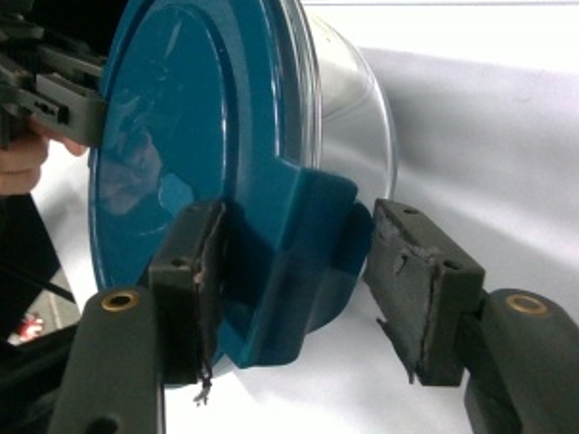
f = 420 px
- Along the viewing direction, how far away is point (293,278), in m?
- 0.090 m
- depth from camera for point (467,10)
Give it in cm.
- 20.3 cm
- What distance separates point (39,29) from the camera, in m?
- 0.237 m
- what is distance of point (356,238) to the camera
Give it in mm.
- 102 mm
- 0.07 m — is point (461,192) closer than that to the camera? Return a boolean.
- False
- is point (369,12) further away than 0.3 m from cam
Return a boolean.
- False
